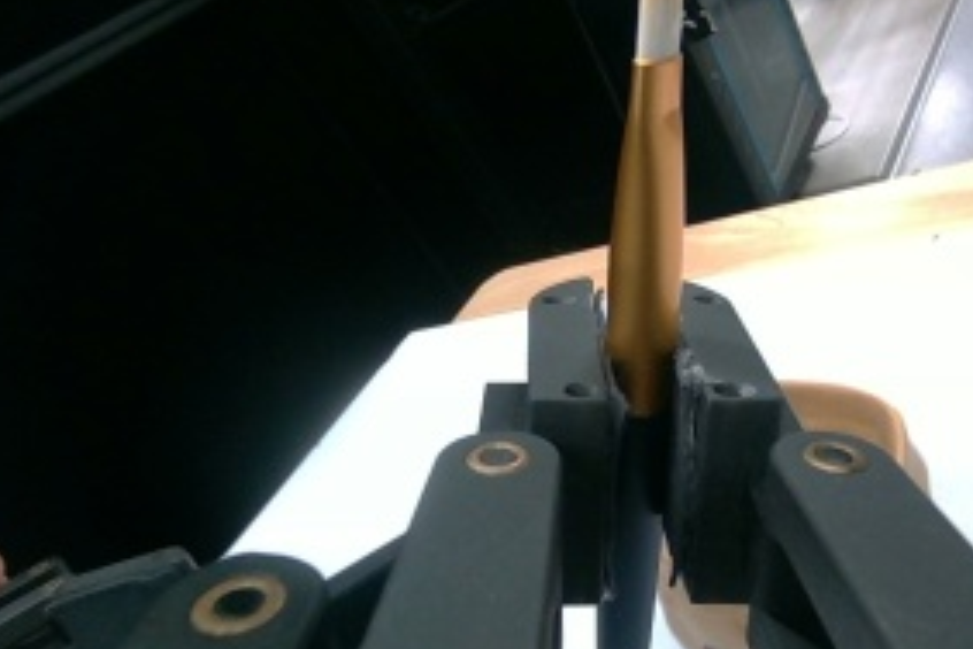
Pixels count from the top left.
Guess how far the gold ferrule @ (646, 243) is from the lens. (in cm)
roughly 9.2 cm
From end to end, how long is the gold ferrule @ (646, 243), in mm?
roughly 42 mm
